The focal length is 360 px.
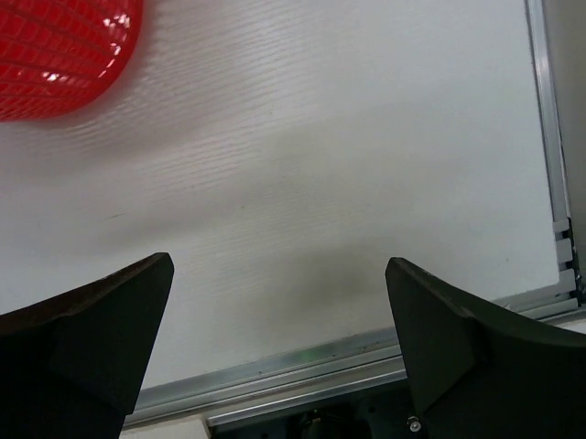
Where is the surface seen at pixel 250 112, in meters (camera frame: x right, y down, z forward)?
(-0.033, -0.086, 0.273)

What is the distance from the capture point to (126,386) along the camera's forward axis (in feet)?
0.363

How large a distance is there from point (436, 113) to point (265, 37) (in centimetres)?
14.1

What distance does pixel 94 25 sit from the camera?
0.669 feet

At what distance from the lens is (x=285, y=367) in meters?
0.324

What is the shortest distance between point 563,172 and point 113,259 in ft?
1.234

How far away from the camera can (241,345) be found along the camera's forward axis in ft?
1.028

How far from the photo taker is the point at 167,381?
12.61 inches

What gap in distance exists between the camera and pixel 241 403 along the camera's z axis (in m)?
0.330

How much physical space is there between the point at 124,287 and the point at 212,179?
18.4cm

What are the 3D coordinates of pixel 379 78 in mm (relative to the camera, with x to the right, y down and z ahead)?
(65, -111, 269)

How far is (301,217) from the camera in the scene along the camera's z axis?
0.951 feet

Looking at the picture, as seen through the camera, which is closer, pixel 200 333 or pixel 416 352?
pixel 416 352

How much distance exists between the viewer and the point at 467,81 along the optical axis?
270 millimetres

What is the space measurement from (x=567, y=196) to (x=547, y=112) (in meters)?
0.072

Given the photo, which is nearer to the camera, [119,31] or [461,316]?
[461,316]

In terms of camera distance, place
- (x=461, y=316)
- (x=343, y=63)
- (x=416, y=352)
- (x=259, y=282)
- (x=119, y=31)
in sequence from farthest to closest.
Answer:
(x=259, y=282) > (x=343, y=63) > (x=119, y=31) > (x=416, y=352) > (x=461, y=316)

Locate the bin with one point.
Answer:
[54, 55]
